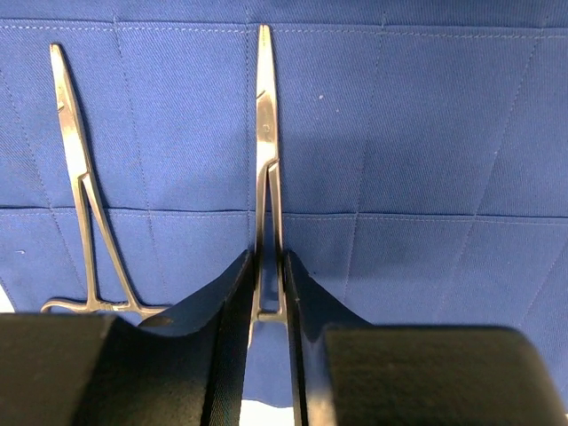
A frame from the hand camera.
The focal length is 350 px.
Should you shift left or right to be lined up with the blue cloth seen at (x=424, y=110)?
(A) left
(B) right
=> (B) right
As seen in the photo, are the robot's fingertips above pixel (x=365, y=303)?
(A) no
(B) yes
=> (B) yes
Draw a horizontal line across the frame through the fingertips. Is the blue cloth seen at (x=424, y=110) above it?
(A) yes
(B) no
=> (A) yes
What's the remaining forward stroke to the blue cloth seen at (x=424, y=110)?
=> 0.021 metres
